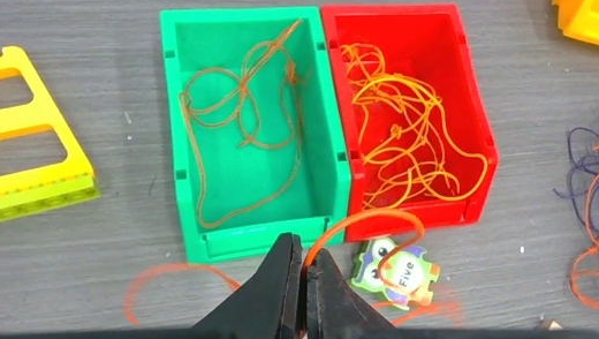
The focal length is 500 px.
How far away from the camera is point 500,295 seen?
43.3 cm

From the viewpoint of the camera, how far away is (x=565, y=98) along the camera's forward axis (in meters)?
0.508

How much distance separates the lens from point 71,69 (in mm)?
423

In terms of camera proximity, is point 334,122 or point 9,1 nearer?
point 334,122

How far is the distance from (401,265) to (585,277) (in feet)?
0.632

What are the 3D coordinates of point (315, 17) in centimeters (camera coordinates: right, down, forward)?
(1.2, -11.6, 38.7)

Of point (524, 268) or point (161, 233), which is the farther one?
point (524, 268)

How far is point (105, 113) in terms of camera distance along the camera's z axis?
0.417 m

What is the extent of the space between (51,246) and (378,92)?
29.4cm

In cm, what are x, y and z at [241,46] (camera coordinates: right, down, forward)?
(-4.7, -9.8, 40.7)

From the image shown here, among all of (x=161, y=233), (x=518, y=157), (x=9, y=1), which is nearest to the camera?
(x=161, y=233)

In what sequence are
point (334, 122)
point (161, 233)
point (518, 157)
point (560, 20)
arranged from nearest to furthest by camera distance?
point (334, 122) → point (161, 233) → point (518, 157) → point (560, 20)

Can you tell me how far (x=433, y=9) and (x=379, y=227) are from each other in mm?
184

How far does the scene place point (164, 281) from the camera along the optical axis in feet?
1.270

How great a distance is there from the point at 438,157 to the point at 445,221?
62 mm

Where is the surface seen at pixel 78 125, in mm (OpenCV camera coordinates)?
(-179, -36, 411)

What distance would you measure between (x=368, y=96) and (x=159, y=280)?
227mm

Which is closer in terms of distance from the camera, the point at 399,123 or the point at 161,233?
the point at 161,233

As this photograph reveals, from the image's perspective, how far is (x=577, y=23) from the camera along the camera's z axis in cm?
49.1

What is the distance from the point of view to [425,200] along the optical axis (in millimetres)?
435

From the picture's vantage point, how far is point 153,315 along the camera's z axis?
0.379m

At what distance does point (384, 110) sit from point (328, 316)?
38.9 cm

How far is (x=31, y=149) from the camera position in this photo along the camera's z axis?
1.306 ft
